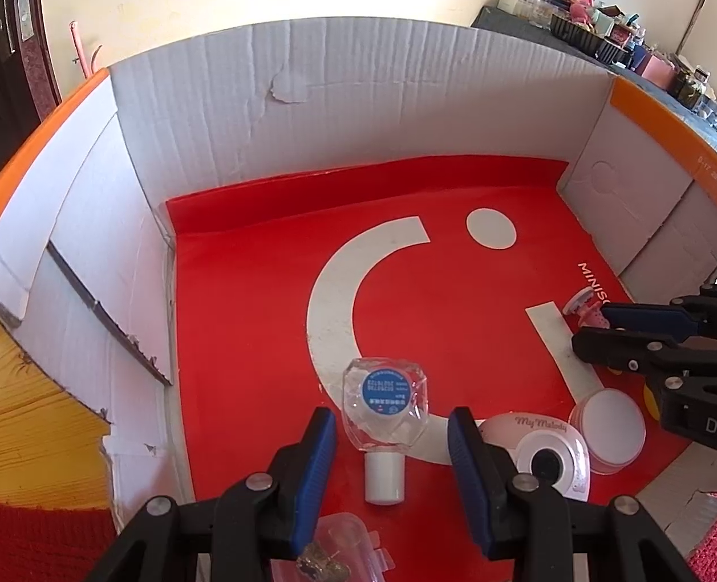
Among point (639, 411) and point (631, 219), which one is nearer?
point (639, 411)

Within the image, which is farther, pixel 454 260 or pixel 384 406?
pixel 454 260

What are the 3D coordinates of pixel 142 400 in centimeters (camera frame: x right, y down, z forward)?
(-8.4, 3.9, 11.1)

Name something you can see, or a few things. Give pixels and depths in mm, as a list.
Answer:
- cardboard box [334, 103]: 153 mm

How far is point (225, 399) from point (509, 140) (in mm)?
214

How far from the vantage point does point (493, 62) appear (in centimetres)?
14.9

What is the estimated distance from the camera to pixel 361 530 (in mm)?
94

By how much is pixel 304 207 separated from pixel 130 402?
0.438ft

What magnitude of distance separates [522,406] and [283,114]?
0.575ft

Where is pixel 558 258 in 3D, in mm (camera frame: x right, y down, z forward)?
(123, -23, 192)

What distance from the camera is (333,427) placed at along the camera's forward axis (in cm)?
11.2

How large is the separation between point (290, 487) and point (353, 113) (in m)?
0.162

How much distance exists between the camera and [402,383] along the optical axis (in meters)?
0.124

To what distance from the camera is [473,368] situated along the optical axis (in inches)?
5.84

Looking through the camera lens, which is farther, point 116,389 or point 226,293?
point 226,293

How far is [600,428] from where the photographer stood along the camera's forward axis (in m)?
0.117

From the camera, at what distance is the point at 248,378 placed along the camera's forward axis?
14.0cm

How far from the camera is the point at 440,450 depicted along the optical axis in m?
0.125
